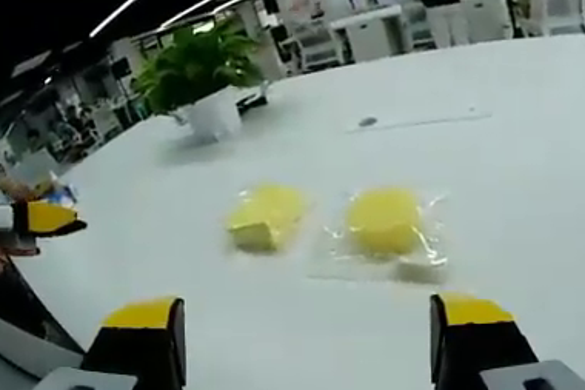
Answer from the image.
**Suppose the bagged yellow block at pixel x=268, y=213 and the potted plant were shifted, keeping their distances from the camera, so it looked straight through both. Which would be in front, the bagged yellow block at pixel x=268, y=213 or the potted plant?**
The bagged yellow block.

**Which of the bagged yellow block at pixel x=268, y=213 or the potted plant has the larger y coordinate if y increases upward in the image?**
The potted plant.

**Would the potted plant need a longer hook than the bagged yellow block at pixel x=268, y=213 to pull it in to the camera?**
Yes.

**Sweeping a ruler's edge bottom-to-top across the picture, which object does it meet first, the bagged yellow block at pixel x=268, y=213 or the potted plant?**
The bagged yellow block.

